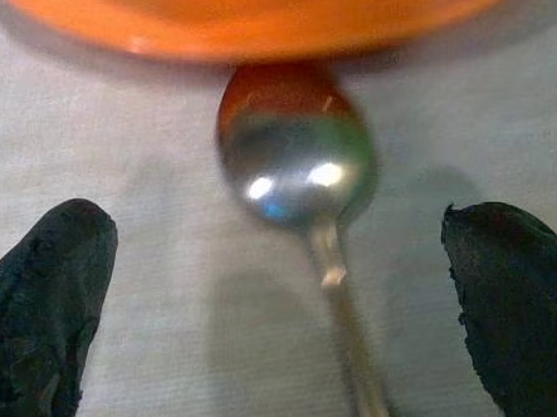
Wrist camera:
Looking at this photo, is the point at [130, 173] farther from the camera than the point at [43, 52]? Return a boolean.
False
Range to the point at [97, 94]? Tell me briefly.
Approximately 0.166 m.
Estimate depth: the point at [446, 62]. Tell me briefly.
About 0.156 m from the camera.
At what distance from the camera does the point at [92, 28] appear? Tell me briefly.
It's about 0.165 m away.
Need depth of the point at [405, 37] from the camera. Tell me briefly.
0.145 m, roughly.
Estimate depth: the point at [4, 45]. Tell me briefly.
Roughly 0.185 m.
